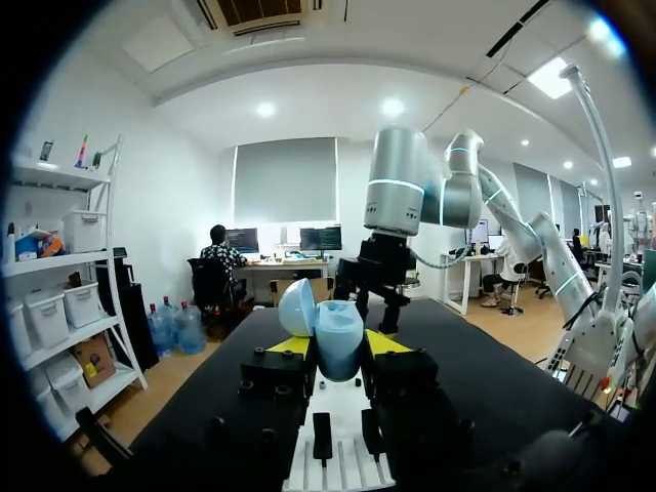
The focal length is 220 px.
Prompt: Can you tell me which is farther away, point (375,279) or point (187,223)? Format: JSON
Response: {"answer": "point (187,223)"}

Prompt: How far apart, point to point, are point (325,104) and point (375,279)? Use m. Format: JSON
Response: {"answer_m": 2.43}

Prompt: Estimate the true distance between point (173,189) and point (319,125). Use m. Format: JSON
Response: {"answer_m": 2.02}

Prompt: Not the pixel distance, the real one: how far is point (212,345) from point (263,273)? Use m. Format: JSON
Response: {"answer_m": 1.31}

